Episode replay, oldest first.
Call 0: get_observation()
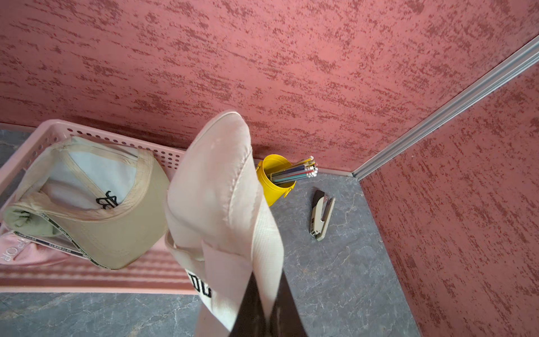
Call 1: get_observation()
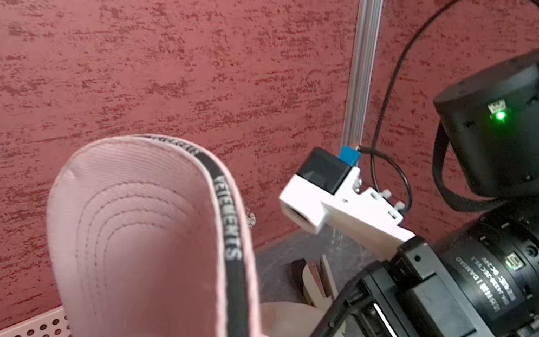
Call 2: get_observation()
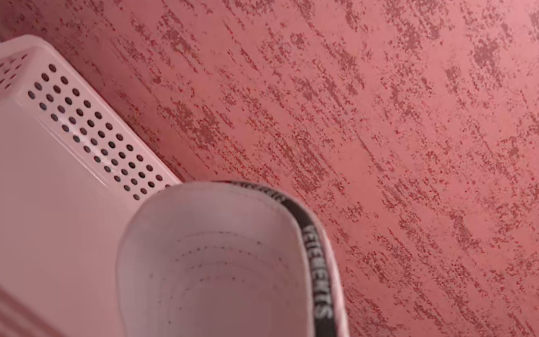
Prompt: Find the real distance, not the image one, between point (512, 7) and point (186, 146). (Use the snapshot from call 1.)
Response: About 0.695 m.

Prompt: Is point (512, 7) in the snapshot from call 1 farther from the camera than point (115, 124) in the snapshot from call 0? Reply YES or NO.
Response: YES.

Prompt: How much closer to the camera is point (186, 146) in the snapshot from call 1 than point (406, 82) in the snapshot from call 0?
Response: 0.363 m.

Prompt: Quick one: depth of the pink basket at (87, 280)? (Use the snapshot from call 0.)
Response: About 0.311 m.

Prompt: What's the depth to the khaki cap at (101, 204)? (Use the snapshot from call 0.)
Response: About 0.347 m.

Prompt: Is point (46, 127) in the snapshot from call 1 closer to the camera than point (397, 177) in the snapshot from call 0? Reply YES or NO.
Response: YES.

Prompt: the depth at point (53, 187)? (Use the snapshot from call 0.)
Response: About 0.294 m.

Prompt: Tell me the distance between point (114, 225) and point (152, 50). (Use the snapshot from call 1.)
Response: About 0.417 m.

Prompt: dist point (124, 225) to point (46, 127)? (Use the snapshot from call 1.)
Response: About 0.382 m.

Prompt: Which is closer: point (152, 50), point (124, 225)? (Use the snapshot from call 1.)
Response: Point (124, 225).

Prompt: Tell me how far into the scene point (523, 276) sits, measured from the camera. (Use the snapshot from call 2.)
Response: About 0.511 m.

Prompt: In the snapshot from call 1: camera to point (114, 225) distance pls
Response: About 0.130 m.

